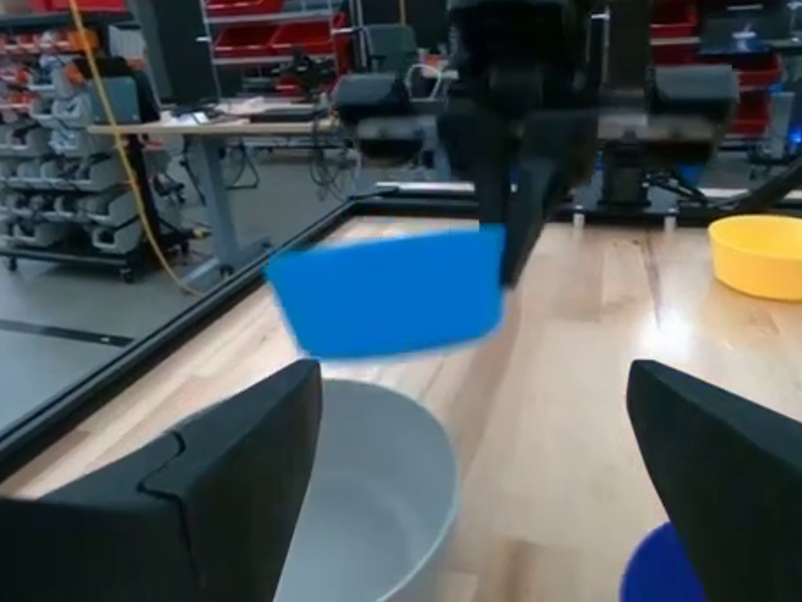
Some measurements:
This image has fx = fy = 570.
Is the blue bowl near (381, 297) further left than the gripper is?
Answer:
Yes.
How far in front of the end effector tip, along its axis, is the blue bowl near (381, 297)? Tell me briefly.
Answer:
The axial distance from the jaws to the blue bowl near (381, 297) is 99 millimeters.
